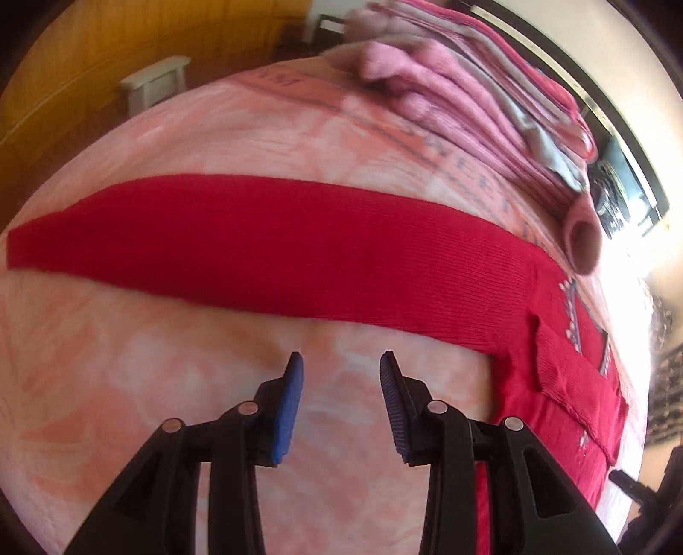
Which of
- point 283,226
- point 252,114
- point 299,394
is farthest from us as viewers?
point 252,114

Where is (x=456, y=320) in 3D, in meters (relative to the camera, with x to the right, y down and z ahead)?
(0.081, 0.021, 0.171)

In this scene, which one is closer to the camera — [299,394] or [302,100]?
[299,394]

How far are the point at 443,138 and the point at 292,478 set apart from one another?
1.293ft

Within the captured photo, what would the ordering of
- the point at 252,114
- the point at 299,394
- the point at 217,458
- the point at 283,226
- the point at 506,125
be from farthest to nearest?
1. the point at 506,125
2. the point at 252,114
3. the point at 283,226
4. the point at 299,394
5. the point at 217,458

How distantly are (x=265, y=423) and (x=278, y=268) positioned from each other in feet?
0.308

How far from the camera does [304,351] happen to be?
0.444ft

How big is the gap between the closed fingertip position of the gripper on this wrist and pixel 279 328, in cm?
3.6

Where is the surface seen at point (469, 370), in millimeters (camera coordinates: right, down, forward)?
(91, 56, 163)

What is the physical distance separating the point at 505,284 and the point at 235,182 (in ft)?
0.799

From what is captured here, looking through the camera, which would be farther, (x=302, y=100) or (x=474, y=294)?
(x=302, y=100)

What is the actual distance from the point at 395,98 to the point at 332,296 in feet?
0.987

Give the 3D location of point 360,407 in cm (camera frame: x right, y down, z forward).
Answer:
(1.0, 6.3, 13.0)

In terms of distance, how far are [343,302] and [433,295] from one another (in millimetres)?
66

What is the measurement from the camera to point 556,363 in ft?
0.634

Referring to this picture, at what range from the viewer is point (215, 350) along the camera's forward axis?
0.400 feet

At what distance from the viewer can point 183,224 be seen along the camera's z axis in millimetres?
139

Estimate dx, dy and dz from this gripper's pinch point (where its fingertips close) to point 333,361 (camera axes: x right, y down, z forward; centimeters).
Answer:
(-0.4, 0.4, 0.7)

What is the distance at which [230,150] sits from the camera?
18.7 cm

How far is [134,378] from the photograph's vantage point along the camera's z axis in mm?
100

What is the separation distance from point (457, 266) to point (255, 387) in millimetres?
167

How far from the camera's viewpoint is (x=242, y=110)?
0.738 ft

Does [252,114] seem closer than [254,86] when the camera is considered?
Yes

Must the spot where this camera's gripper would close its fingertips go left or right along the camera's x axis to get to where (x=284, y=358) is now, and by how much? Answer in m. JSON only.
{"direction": "left", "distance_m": 0.029}

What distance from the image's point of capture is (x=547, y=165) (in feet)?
0.850

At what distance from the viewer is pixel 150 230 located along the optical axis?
13.1cm

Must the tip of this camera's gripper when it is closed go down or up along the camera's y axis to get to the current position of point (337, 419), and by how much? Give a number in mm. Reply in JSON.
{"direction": "down", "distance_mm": 32}
